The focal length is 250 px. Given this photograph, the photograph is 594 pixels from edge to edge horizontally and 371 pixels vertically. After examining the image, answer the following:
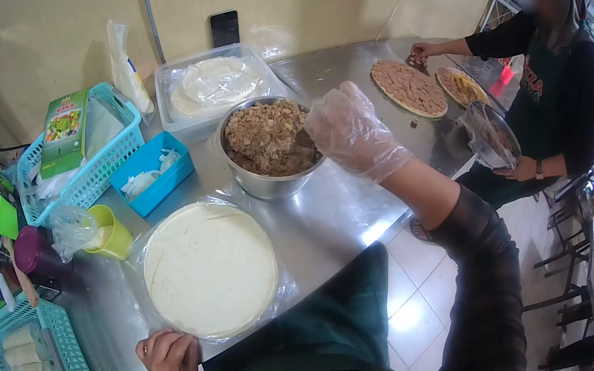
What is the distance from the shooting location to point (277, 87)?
0.491m

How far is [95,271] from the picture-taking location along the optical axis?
0.303m

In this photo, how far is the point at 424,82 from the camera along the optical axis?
28.37 inches

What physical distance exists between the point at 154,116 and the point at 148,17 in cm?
24.9

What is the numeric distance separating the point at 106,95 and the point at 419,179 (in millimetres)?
595

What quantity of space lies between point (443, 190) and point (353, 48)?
33.07 inches

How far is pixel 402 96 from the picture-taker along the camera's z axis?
25.75 inches

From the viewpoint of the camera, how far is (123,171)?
0.380 metres

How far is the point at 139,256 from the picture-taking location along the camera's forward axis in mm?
330

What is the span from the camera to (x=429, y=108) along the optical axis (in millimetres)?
649

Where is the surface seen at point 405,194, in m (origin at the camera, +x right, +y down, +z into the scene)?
(0.119, 0.009, 0.250)

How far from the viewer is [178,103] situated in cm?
47.4

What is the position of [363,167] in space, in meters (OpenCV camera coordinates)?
(0.071, -0.020, 0.259)

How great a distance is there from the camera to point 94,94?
38.9 cm

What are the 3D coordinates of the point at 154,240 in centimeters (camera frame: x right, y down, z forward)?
(-23.1, 9.0, 34.6)
